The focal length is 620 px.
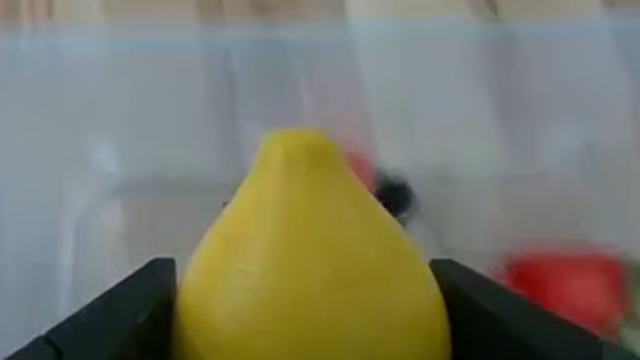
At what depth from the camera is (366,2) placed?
215 millimetres

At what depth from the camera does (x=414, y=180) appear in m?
0.201

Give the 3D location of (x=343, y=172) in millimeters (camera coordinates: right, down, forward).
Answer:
(3, -1, 95)

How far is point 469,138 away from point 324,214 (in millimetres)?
128

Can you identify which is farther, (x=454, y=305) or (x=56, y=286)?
(x=56, y=286)

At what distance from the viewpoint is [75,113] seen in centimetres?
19.7

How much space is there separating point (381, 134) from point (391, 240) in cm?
11.6

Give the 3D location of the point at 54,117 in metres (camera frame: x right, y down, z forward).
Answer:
(-0.088, -0.021, 0.196)

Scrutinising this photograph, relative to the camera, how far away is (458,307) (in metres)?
0.094

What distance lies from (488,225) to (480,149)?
25mm

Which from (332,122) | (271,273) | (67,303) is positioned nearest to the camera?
(271,273)

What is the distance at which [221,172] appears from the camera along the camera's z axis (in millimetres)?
196

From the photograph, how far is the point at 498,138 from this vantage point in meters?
0.207

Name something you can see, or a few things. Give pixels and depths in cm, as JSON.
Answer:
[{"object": "yellow lemon", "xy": [309, 311], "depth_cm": 8.0}]

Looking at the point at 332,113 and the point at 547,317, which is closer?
the point at 547,317

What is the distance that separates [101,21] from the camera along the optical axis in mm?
205

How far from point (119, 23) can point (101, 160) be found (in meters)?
0.049

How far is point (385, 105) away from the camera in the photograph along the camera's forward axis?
20.6cm
